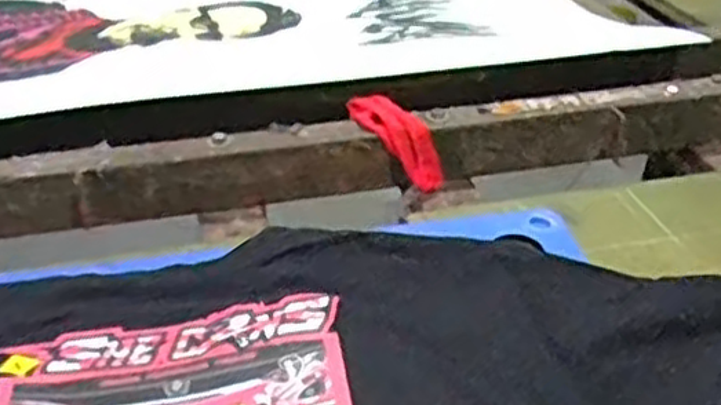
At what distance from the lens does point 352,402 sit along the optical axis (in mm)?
528

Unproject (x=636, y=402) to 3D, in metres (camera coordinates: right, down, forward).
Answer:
(0.160, 0.116, 0.507)

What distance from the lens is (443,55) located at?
40.60 inches

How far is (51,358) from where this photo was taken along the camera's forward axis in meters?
0.586

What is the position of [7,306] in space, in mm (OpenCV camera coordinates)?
(-249, 74, 633)

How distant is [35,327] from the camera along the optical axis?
0.615m

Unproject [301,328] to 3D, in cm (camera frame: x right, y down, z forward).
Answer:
(-4.0, 8.4, 59.2)

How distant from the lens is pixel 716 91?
33.04 inches

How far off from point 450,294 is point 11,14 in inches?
34.27

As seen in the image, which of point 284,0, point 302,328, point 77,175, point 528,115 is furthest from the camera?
point 284,0

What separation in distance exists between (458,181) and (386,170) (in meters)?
0.072

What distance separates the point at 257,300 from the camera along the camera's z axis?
62.1 cm

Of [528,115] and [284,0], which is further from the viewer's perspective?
[284,0]

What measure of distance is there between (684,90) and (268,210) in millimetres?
415

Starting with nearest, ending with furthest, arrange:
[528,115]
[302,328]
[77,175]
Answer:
[302,328] < [77,175] < [528,115]

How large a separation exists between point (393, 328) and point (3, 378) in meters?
0.251

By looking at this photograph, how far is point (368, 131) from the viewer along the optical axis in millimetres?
800

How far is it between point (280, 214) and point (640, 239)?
317 mm

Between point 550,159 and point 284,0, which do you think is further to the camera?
point 284,0

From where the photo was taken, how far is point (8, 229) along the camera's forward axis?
77.3 cm

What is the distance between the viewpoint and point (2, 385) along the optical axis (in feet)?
1.846

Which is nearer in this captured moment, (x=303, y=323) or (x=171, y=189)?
(x=303, y=323)

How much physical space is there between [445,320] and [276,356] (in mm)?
113
